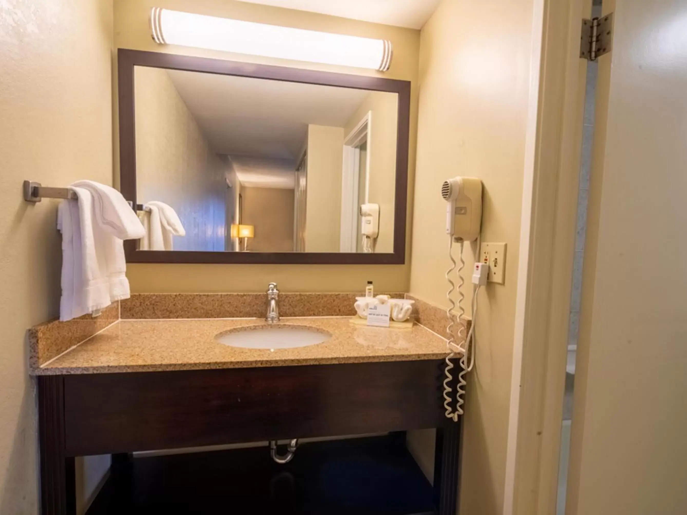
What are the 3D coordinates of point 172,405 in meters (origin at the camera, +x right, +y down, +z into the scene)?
(-0.47, 0.41, 0.96)

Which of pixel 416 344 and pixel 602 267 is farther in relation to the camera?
pixel 416 344

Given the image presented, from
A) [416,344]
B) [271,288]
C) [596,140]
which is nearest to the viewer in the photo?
[596,140]

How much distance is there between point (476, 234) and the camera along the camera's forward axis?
1.06 metres

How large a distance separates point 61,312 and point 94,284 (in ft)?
0.39

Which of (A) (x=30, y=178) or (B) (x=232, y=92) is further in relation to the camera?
(B) (x=232, y=92)

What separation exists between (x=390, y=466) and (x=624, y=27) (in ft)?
5.31

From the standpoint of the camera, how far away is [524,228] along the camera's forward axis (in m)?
0.86

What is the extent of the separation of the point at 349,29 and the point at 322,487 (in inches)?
73.5

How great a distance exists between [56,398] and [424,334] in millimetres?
1131

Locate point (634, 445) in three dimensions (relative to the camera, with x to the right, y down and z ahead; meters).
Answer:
(0.77, 0.50, 0.91)

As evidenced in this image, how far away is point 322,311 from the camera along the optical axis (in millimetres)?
1536

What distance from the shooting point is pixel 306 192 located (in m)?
1.52

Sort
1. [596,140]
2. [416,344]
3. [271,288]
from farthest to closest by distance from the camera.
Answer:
[271,288] → [416,344] → [596,140]

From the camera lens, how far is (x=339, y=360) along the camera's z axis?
104cm

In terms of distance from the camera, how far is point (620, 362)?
2.86ft

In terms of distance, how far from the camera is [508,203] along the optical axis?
3.08ft

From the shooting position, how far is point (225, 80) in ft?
4.67

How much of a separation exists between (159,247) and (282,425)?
2.86ft

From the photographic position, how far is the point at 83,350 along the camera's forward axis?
1025mm

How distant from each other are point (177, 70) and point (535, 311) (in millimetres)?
1535

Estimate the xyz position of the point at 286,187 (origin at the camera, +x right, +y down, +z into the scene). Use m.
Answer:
(-0.25, -0.30, 1.50)

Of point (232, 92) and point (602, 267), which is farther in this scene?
point (232, 92)
